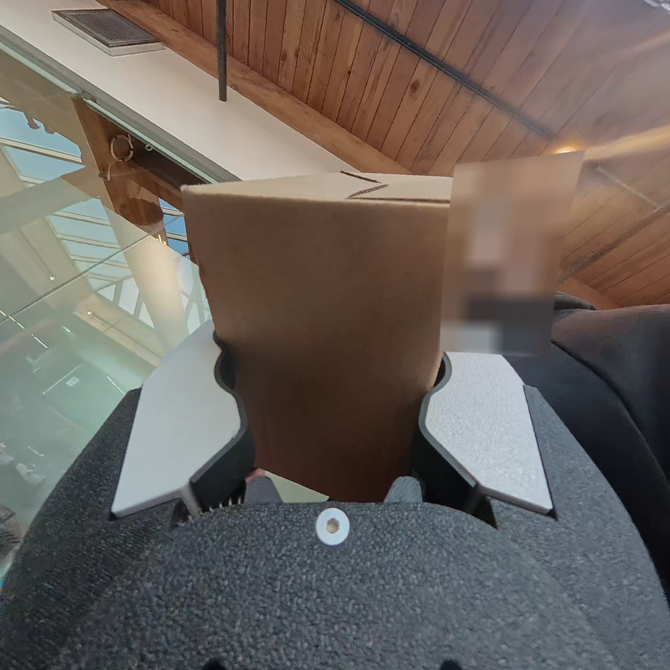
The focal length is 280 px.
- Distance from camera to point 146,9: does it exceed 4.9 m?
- No.
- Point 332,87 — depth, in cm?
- 193.2 cm.
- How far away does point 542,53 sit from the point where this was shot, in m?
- 1.428 m.
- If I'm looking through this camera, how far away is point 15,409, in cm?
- 84.1 cm.
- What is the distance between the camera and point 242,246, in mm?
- 80 mm.
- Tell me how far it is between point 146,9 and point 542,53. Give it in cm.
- 261.9 cm.
